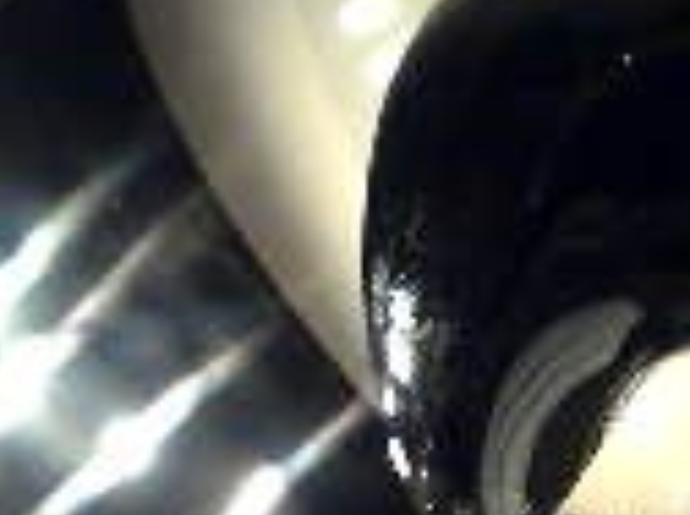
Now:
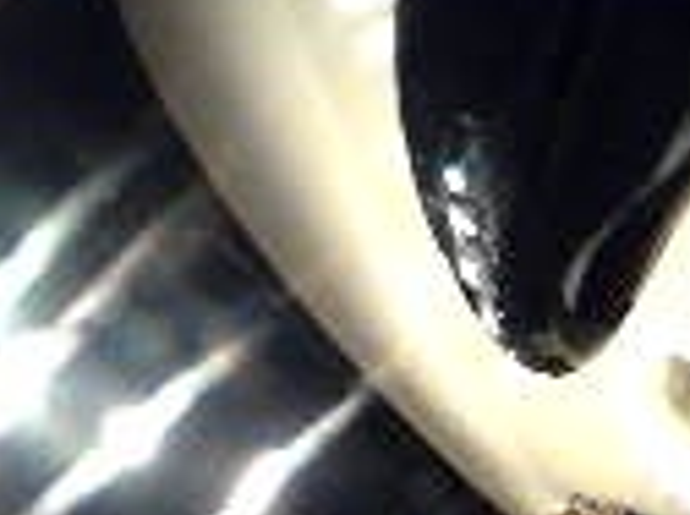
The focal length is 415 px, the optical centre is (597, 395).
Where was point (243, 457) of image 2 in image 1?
[241, 468]
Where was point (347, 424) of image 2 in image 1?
[343, 439]
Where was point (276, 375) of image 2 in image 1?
[274, 385]
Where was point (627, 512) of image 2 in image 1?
out of view
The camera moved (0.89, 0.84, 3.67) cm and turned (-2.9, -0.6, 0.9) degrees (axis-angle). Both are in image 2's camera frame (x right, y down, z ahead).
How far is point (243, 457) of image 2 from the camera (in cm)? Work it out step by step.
Same point in image 1: (241, 468)
Lens distortion: too large to triangulate
Depth ≈ 262.9 cm
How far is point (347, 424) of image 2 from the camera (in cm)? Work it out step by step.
Same point in image 1: (343, 439)
Lens distortion: too large to triangulate
Depth ≈ 350.2 cm
